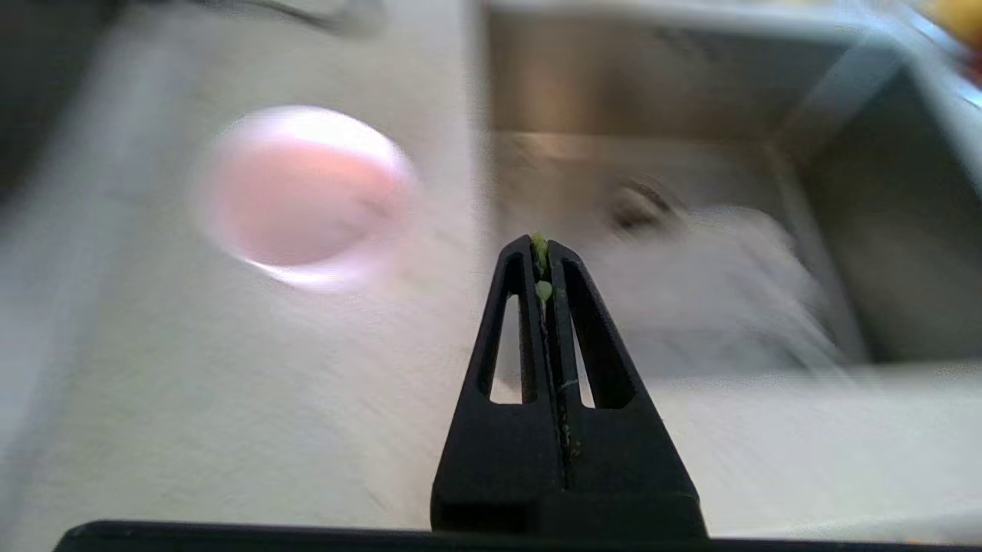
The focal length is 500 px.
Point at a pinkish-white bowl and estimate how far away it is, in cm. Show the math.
Position in the image: (303, 195)
Opposite edges: (265, 271), (349, 116)
Apparent span = √((349 - 265)² + (271 - 116)²) = 176 px
True span ≈ 12.7 cm
Depth = focal length · true span / apparent span = 500 · 12.7 / 176 = 36.1 cm
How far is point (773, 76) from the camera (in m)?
0.64
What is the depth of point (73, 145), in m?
0.34
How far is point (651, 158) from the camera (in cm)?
72.5
